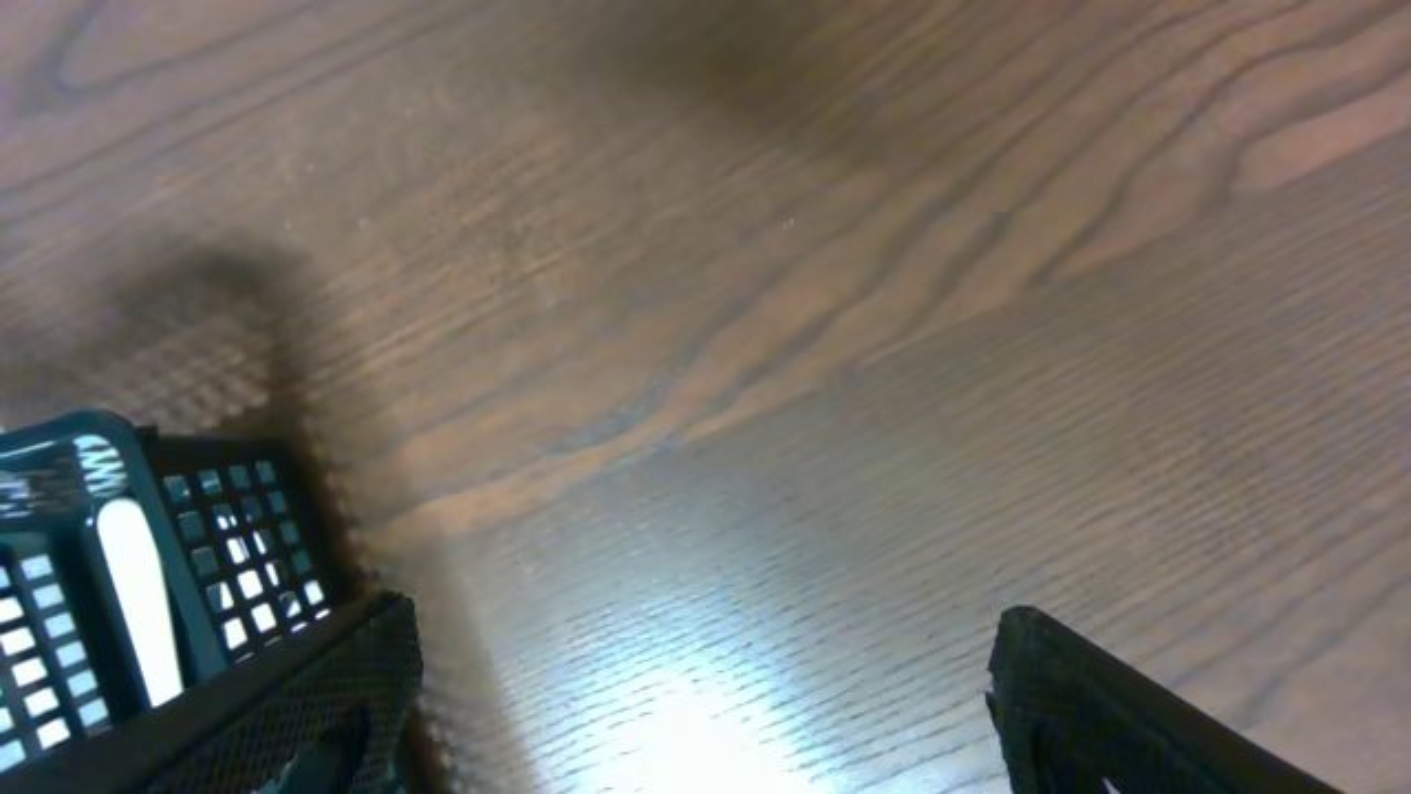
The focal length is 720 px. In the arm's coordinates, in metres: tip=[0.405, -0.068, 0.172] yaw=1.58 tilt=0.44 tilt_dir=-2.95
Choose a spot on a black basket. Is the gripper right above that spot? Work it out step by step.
Black basket: pixel (199, 554)
Where the gripper would land: (741, 484)
Gap right in the picture ≈ -0.169 m
Gap up in the picture ≈ -0.016 m
Picture right, in the arm's axes = (cos(yaw), sin(yaw)) = (cos(1.58), sin(1.58)) = (-0.009, 1.000)
Picture up, in the arm's axes = (-sin(yaw), cos(yaw)) = (-1.000, -0.009)
Move = gap right * picture right + gap up * picture up = -0.169 * (-0.009, 1.000) + (-0.016) * (-1.000, -0.009) = (0.018, -0.169) m
Goal = tip + move = (0.405, -0.068) + (0.018, -0.169) = (0.423, -0.237) m
Length of the move = sqrt(0.018^2 + (-0.169)^2) = 0.170 m
Lined up (within 0.02 m)? 0.170 >= 0.02, so no
